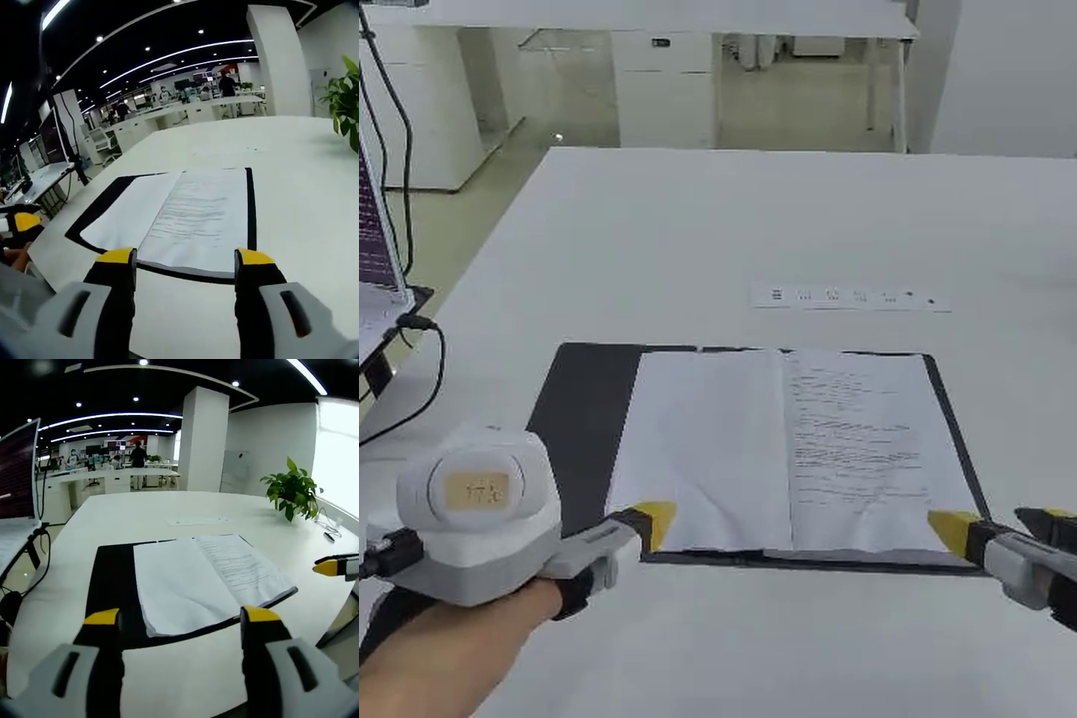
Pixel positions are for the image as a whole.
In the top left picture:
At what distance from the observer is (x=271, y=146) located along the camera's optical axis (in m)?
0.50

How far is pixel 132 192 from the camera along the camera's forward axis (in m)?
0.46

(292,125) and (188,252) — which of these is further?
(292,125)

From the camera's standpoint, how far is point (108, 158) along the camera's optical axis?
10.604 feet

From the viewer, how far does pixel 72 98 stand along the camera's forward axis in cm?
366.0

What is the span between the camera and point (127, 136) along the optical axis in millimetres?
2733

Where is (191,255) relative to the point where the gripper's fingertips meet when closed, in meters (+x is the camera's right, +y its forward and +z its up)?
(0.011, 0.097, -0.050)

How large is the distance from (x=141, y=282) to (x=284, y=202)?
0.31 meters

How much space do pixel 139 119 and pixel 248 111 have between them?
3286mm

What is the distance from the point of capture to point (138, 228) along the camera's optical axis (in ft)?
1.01

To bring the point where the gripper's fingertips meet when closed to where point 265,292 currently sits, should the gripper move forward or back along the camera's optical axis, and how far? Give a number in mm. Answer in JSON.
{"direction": "back", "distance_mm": 73}

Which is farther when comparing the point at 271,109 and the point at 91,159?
the point at 91,159

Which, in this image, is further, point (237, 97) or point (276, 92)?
point (237, 97)

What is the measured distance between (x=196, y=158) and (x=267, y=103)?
2.77 meters

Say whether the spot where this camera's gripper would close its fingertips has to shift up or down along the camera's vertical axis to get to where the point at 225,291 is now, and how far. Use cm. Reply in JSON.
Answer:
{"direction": "down", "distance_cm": 8.5}

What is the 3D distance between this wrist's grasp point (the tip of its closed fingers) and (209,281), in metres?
0.11

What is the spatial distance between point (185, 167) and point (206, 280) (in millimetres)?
370

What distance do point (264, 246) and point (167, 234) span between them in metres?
0.17

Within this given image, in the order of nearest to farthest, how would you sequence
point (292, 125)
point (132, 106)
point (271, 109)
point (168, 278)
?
point (168, 278)
point (292, 125)
point (271, 109)
point (132, 106)

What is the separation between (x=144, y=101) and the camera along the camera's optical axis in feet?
18.12

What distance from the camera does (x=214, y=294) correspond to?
6.63 inches

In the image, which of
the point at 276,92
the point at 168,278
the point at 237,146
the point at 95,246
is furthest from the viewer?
the point at 276,92

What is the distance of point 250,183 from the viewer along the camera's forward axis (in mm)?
353

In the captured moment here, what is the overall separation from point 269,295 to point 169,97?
20.051ft

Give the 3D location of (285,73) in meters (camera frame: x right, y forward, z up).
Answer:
(1.678, 1.672, 1.718)

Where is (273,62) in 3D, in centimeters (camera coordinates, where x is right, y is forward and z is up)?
(146.5, 164.5, 187.1)

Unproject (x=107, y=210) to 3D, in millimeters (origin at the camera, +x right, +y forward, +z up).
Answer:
(-206, 412, -87)
